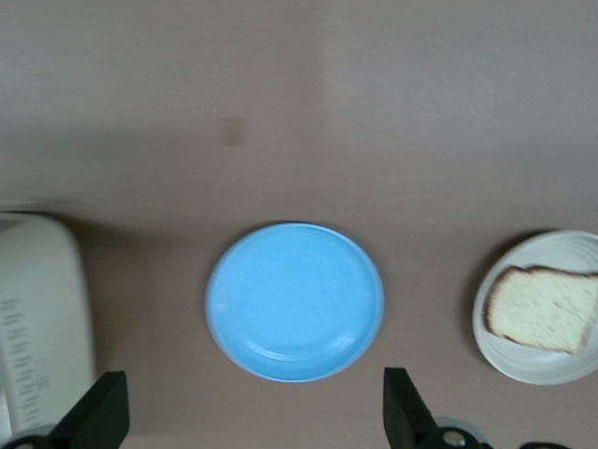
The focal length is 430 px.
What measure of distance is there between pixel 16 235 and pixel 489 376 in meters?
0.571

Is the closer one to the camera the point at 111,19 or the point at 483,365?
the point at 111,19

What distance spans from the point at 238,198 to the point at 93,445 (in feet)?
1.222

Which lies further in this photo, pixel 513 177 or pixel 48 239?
pixel 513 177

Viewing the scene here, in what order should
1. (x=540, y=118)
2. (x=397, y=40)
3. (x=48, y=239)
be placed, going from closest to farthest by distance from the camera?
1. (x=48, y=239)
2. (x=397, y=40)
3. (x=540, y=118)

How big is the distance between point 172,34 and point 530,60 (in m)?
0.381

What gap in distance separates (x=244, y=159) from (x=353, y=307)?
0.704ft

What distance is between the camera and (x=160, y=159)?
0.464 meters

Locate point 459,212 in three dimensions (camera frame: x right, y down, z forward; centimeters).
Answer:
(18.5, -1.4, 50.5)

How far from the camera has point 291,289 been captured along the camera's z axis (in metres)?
0.508

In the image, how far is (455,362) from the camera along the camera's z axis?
55.7 centimetres

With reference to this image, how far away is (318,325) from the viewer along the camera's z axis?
522mm

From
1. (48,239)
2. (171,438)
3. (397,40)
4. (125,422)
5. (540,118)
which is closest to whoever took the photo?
(125,422)

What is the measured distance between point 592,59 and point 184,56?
438mm

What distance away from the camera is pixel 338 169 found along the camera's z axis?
48.2cm

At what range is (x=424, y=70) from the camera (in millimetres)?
461

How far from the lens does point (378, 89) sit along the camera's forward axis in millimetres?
463

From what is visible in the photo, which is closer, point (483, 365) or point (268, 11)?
point (268, 11)

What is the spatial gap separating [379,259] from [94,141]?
1.135ft

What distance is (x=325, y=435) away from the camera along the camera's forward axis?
57.2cm

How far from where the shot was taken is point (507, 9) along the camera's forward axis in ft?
1.480

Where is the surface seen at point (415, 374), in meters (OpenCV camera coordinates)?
(0.148, 0.191, 0.558)

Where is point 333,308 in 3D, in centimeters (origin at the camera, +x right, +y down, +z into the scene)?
(4.0, 10.0, 51.7)
